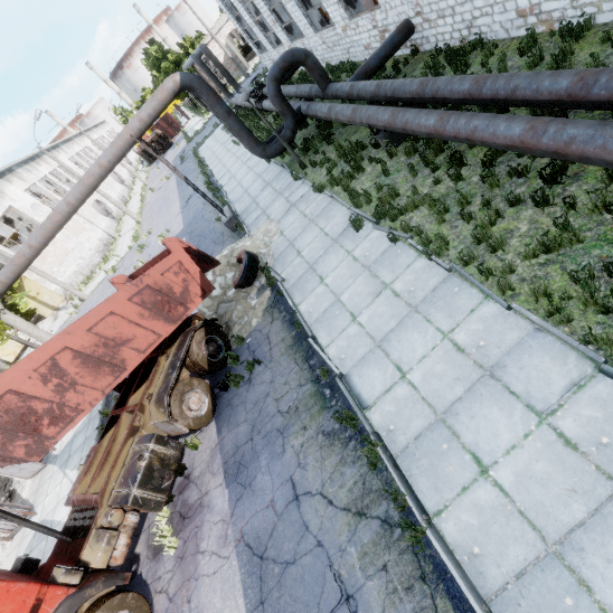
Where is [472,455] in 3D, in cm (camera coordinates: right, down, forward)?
(230, 206, 480)

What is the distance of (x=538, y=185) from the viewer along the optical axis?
6.51 meters

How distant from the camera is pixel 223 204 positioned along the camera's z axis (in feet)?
60.2

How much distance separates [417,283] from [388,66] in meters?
12.4

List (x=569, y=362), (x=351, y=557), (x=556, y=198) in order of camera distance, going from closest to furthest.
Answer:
(x=569, y=362) < (x=351, y=557) < (x=556, y=198)

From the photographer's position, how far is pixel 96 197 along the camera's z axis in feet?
145

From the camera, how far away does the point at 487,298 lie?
5.96 metres

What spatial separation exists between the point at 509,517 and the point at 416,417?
179 cm

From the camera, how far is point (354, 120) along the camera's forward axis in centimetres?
1123

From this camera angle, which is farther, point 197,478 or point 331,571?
point 197,478

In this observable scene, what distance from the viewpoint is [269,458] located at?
7.34 metres

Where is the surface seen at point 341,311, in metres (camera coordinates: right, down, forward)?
(0.84, 0.11, 8.32)

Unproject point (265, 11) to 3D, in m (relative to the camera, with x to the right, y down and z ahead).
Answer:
(-2.48, -18.41, 22.58)

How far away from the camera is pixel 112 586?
6.56 m

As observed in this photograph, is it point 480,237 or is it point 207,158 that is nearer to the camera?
point 480,237

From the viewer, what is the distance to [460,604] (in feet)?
13.3

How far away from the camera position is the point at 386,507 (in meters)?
5.22

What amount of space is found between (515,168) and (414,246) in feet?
7.82

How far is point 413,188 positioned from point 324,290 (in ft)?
11.0

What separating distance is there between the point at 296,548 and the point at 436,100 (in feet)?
33.1

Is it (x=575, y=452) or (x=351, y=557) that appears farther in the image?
(x=351, y=557)

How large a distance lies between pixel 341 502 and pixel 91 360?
18.3 feet

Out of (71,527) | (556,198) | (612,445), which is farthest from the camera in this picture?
(71,527)
